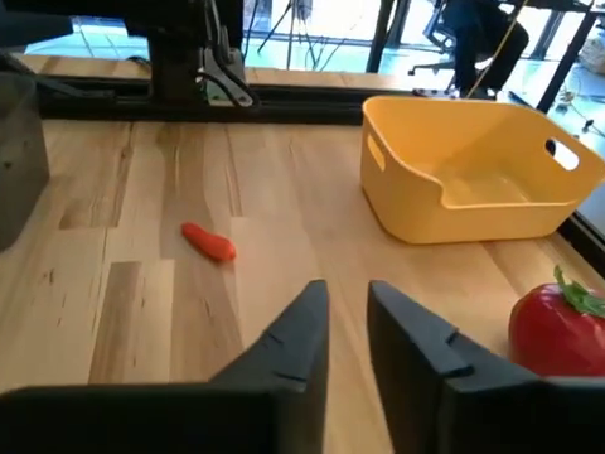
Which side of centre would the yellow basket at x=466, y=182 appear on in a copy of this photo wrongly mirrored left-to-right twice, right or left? Right.
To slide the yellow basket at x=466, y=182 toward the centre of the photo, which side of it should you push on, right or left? Right.
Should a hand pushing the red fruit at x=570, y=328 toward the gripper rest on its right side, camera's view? Yes.
